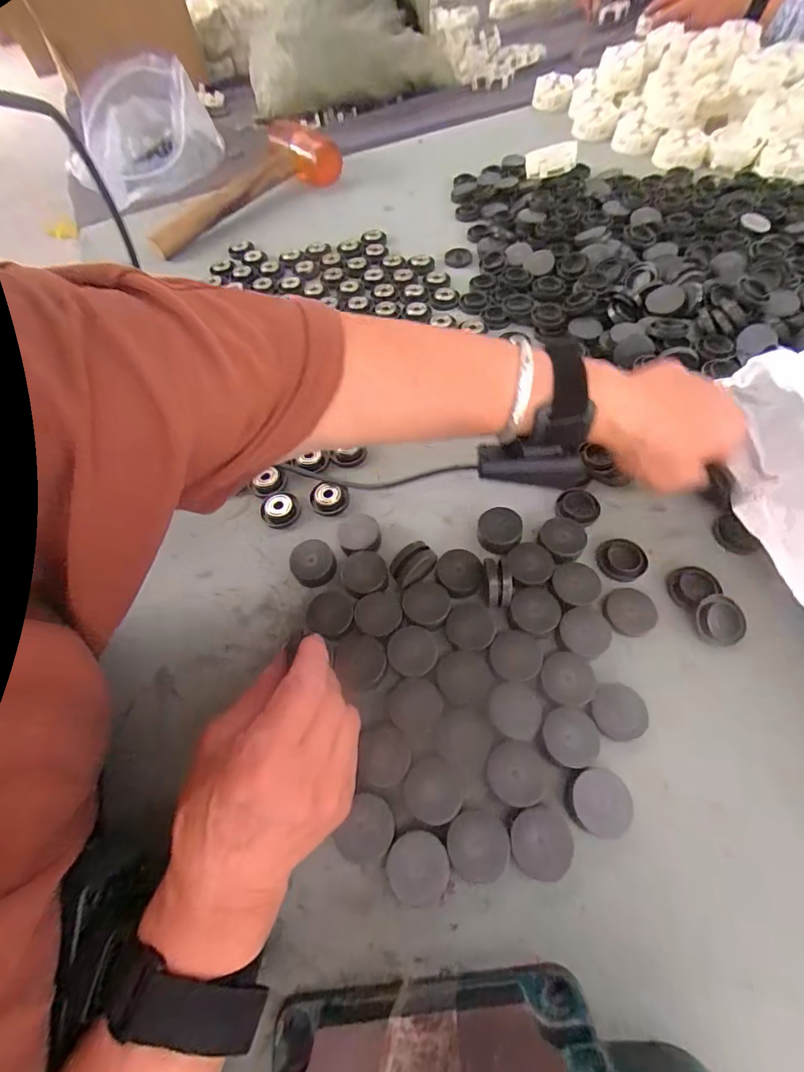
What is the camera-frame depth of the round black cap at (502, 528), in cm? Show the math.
Edge pixels: (499, 507), (499, 555)
Real size across the view ~ 3.6 cm
Apparent size = 555 - 507 = 48 px
Focal length ~ 450 px
Distance from the camera = focal length * real size / apparent size = 450 * 3.6 / 48 = 33.8 cm
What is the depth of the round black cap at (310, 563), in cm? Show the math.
Edge pixels: (313, 539), (313, 588)
Real size across the view ~ 3.7 cm
Apparent size = 588 - 539 = 49 px
Distance from the camera = focal length * real size / apparent size = 450 * 3.7 / 49 = 34.0 cm
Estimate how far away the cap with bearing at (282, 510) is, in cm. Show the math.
Edge pixels: (260, 510), (300, 510)
Real size across the view ~ 3.3 cm
Apparent size = 300 - 260 = 40 px
Distance from the camera = focal length * real size / apparent size = 450 * 3.3 / 40 = 37.1 cm
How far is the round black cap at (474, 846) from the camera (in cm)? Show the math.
Edge pixels: (477, 808), (477, 884)
Real size across the view ~ 4.1 cm
Apparent size = 884 - 808 = 76 px
Distance from the camera = focal length * real size / apparent size = 450 * 4.1 / 76 = 24.3 cm
